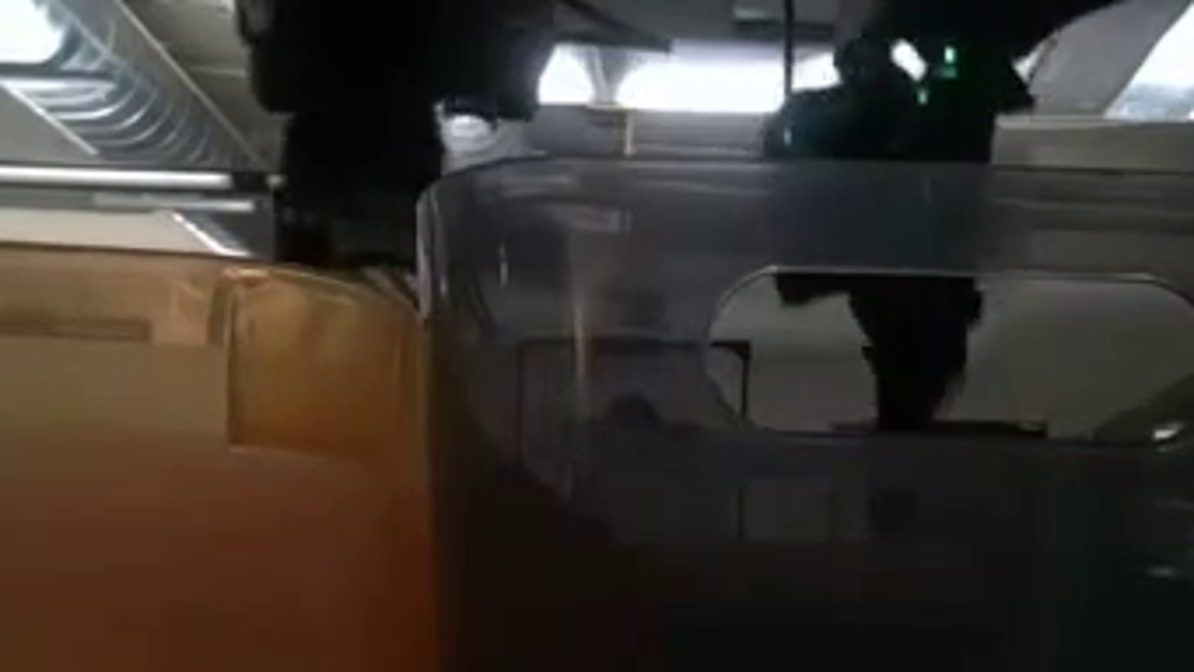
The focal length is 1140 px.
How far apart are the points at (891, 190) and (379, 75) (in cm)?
30.5
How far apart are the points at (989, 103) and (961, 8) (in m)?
0.050
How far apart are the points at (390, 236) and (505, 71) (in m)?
0.106
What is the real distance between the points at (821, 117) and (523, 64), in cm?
24.1
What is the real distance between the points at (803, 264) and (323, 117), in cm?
26.7
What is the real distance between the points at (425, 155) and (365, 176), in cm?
4.5
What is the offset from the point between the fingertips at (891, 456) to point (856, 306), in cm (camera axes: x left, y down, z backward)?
2.3, -7.4, 3.6
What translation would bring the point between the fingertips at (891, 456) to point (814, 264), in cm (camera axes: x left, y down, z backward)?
4.1, -10.3, -0.1
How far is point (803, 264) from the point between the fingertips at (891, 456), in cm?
11.3
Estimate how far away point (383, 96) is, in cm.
38.0
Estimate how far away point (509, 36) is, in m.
0.442
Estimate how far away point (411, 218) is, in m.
0.400
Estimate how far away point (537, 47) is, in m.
0.447
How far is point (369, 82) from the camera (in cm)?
38.1
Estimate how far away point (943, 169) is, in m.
0.601
